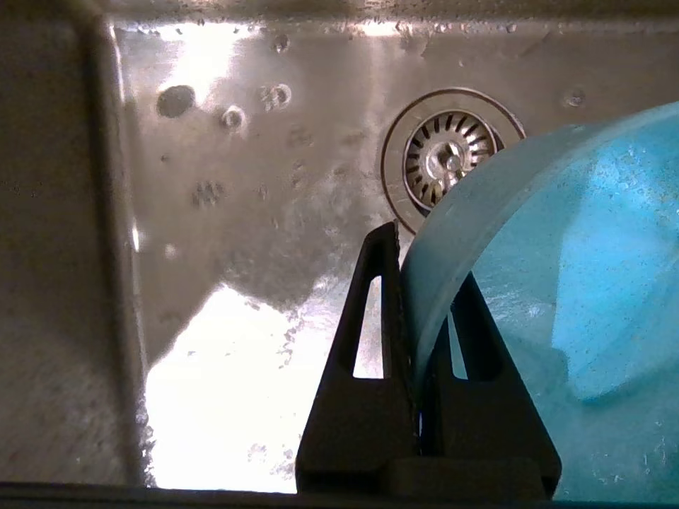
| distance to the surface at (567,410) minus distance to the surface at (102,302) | -12.5 centimetres |
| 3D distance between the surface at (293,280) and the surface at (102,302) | 11.4 centimetres |
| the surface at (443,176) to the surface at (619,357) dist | 20.2 centimetres |
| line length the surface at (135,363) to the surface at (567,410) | 25.0 centimetres |
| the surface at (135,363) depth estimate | 29.3 centimetres |
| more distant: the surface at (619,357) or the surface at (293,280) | the surface at (293,280) |
